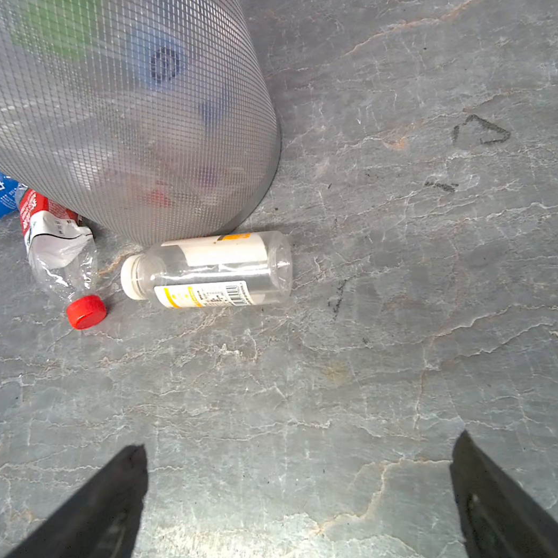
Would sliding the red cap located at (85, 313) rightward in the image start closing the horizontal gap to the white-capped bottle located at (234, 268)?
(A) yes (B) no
A
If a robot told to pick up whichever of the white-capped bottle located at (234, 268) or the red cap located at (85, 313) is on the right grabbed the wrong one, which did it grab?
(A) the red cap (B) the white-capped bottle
A
